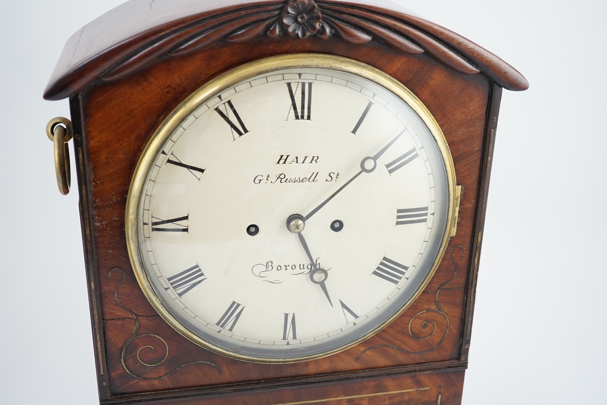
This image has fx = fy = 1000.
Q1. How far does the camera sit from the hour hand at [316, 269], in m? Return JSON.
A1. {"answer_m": 0.679}

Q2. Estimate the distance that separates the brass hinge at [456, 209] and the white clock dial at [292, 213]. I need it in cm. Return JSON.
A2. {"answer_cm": 11.6}

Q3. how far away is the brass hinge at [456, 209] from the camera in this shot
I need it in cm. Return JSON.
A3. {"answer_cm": 68.8}

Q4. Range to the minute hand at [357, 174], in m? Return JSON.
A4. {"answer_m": 0.659}

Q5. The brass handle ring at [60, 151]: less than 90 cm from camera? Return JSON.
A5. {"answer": true}

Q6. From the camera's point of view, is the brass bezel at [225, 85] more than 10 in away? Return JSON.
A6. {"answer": true}

